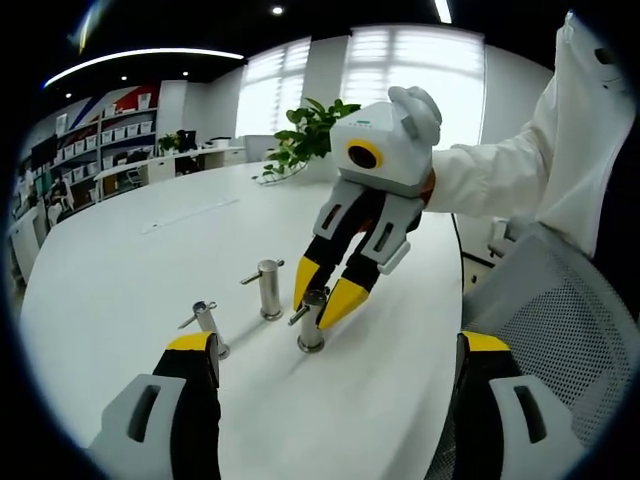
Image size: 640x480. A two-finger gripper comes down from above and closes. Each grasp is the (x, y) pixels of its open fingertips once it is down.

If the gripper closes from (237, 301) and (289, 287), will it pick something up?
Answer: No

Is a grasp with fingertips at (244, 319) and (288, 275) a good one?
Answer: Yes

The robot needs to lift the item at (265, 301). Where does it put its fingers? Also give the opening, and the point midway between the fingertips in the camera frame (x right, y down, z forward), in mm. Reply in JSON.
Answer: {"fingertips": [[246, 312], [280, 279]], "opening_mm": 57, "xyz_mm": [-68, 50, 196]}

